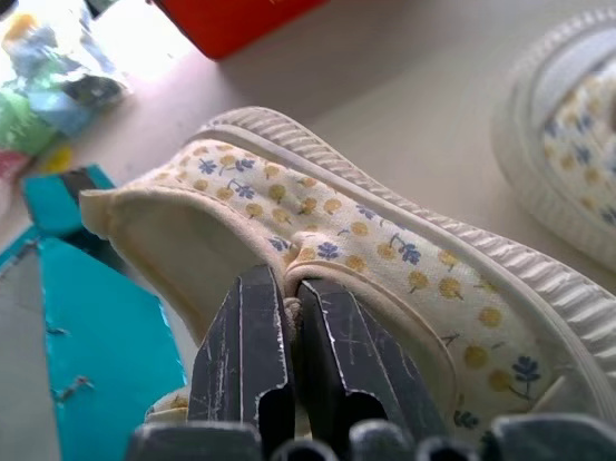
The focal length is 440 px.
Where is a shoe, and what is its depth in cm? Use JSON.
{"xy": [508, 333], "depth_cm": 9.8}
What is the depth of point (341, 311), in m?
0.08
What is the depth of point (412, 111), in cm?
23.2
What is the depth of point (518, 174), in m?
0.16
